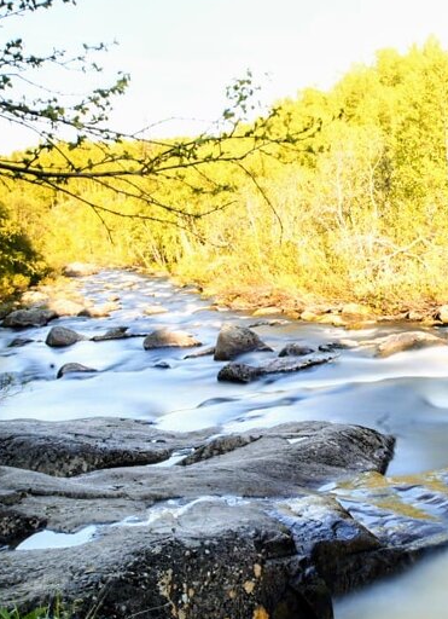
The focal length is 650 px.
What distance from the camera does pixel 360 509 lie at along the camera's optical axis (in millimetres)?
5751

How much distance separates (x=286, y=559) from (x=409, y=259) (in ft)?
63.5

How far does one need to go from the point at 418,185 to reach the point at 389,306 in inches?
222

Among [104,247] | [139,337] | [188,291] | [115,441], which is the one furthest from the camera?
[104,247]

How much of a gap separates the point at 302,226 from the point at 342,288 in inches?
210

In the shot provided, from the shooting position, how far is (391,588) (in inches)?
194

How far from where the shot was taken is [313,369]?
1418cm

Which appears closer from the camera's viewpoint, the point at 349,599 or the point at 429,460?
the point at 349,599

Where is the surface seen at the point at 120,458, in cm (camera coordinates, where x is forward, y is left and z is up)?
(752, 119, -171)

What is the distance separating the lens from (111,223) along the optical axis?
17.4ft

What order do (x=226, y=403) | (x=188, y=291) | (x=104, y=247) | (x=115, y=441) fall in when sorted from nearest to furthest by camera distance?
(x=115, y=441) < (x=226, y=403) < (x=188, y=291) < (x=104, y=247)

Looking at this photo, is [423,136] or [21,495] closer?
[21,495]

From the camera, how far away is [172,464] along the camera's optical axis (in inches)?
300

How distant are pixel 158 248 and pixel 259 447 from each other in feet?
149

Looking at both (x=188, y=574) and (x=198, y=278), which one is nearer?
(x=188, y=574)

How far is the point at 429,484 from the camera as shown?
21.9 ft

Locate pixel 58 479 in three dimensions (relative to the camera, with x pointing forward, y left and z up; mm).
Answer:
(5552, 1392, -1432)

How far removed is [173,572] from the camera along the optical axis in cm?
357

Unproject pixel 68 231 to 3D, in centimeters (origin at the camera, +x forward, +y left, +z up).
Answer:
(4697, 1093, 546)

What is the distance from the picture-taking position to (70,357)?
18900 millimetres

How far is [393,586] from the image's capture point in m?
4.94

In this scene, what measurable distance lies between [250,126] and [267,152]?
0.54 ft

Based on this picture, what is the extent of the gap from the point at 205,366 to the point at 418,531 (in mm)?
10536
